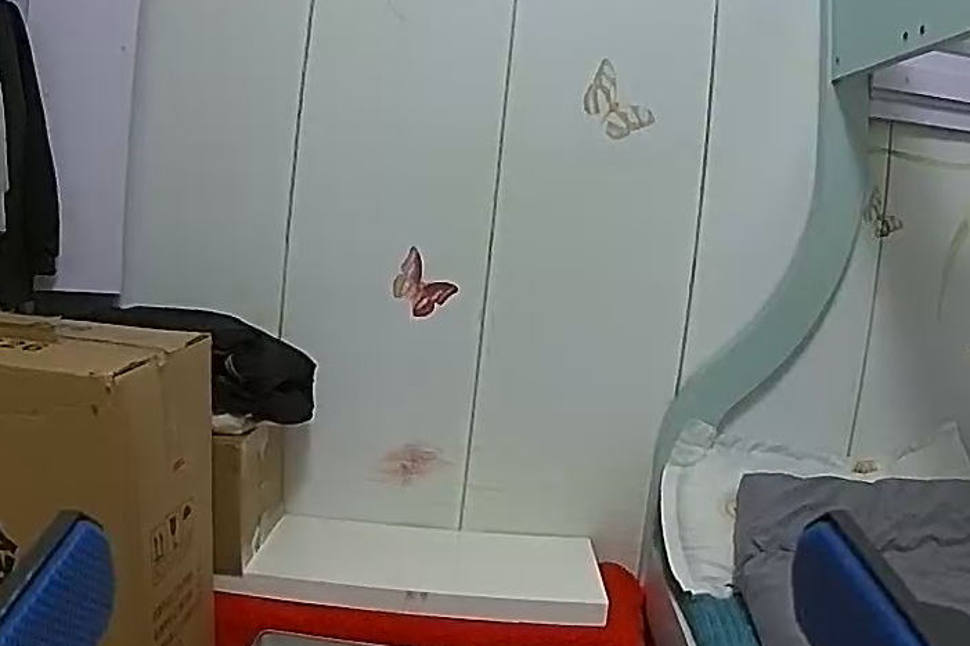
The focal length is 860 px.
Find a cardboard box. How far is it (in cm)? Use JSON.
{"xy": [248, 461], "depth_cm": 142.0}
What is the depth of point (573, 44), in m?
1.60
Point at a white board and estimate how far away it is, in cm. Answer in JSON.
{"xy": [602, 162], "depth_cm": 161.2}
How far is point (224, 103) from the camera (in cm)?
164.5
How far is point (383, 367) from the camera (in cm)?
167.3
